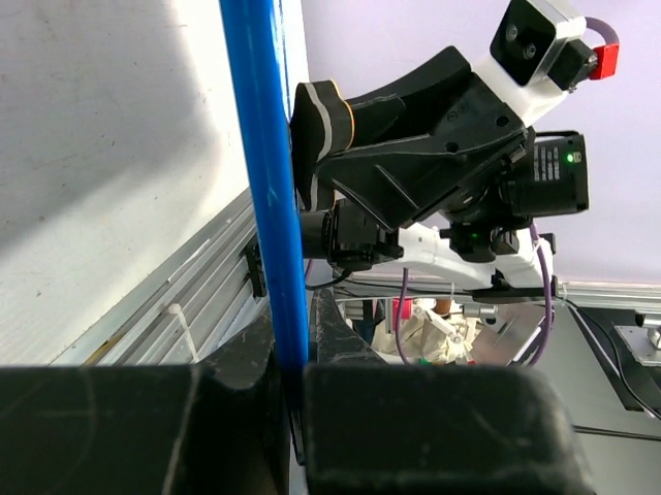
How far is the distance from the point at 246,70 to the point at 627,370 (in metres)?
0.870

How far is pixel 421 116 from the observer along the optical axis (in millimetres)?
266

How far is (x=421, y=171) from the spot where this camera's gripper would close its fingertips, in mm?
131

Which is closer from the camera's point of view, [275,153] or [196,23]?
[275,153]

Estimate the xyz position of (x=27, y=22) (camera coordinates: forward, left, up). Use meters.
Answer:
(0.192, 0.141, 0.110)

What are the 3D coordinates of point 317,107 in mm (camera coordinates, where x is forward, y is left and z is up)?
(195, 2, 69)

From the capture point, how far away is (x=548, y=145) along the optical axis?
29.6 cm

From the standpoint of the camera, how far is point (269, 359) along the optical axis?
83 millimetres

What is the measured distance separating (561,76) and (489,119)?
0.057 meters

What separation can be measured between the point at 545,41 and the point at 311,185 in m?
0.161

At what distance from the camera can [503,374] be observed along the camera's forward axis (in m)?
0.034

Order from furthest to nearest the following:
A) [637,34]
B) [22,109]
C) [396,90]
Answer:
[637,34] > [396,90] > [22,109]

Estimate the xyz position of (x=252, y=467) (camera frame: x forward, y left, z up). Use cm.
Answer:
(6.5, 1.1, -3.5)

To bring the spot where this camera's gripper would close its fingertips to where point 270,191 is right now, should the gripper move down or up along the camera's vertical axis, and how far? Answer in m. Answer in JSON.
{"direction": "up", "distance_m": 0.026}

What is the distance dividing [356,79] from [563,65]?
0.491 m

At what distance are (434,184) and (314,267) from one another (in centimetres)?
45.9

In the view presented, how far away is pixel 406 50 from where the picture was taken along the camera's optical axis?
25.73 inches

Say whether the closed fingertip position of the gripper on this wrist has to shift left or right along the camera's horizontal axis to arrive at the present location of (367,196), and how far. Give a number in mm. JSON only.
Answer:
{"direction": "right", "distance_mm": 32}

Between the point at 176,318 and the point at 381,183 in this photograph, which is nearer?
the point at 381,183

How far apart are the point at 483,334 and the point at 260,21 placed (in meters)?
1.127

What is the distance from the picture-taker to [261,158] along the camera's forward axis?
0.061 metres

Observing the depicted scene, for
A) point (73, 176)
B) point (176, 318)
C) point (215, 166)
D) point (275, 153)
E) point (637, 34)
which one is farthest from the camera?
point (637, 34)

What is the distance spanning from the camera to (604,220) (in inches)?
27.91

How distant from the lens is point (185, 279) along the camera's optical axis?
1.097 feet

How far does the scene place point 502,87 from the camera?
10.05 inches

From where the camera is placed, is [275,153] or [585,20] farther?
[585,20]

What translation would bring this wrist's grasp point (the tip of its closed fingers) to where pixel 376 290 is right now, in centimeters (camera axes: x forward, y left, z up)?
(69.9, -11.7, -6.4)
